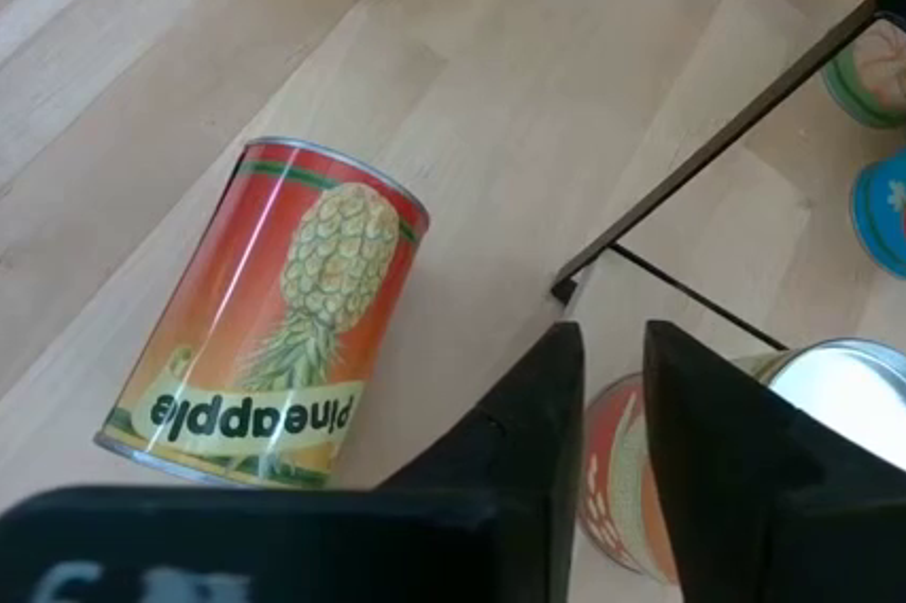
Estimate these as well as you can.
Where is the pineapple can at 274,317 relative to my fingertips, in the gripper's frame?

87 mm left; 35 mm down; 76 mm forward.

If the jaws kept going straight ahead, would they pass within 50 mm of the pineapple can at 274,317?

No.

